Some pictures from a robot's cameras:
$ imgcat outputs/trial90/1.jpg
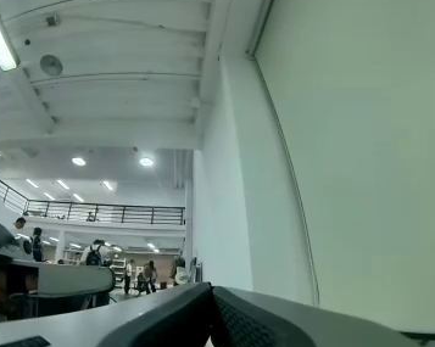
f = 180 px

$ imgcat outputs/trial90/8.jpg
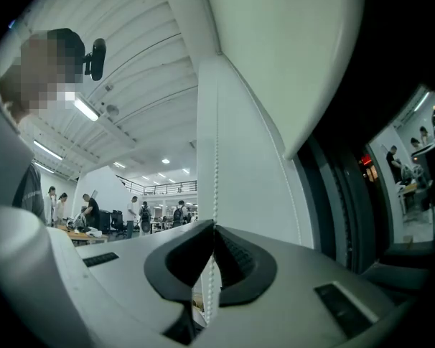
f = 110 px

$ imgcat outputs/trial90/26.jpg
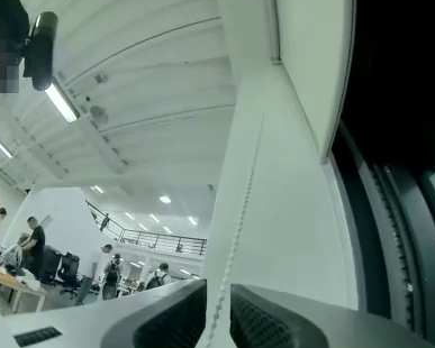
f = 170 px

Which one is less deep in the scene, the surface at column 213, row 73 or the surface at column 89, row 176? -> That's the surface at column 213, row 73.
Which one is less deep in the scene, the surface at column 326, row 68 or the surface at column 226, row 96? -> The surface at column 326, row 68 is in front.
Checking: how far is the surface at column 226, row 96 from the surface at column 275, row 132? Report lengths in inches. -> Roughly 45.1 inches in a straight line.
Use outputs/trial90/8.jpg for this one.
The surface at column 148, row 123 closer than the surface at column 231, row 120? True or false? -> False
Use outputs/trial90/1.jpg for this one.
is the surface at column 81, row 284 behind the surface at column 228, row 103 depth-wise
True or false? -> False
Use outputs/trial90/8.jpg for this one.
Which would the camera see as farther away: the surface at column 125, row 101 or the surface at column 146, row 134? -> I'd go with the surface at column 146, row 134.
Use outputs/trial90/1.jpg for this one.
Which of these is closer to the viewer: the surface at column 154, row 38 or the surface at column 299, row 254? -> The surface at column 299, row 254 is the nearer one.
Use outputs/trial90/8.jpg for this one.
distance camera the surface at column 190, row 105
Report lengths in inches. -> 57.6 inches, roughly.
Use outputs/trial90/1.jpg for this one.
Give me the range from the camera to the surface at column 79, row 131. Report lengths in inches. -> It's 72.5 inches away.
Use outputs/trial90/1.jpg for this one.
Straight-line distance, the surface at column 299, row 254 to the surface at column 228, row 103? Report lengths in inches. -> 29.8 inches or so.
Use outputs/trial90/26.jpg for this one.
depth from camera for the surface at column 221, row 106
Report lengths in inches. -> Looks like 59.2 inches.
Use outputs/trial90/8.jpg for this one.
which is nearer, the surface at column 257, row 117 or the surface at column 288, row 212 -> The nearer one is the surface at column 288, row 212.
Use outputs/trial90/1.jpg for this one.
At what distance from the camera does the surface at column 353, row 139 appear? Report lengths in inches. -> Looks like 16.8 inches.
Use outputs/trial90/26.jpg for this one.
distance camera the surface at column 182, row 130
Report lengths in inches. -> Its depth is about 69.7 inches.
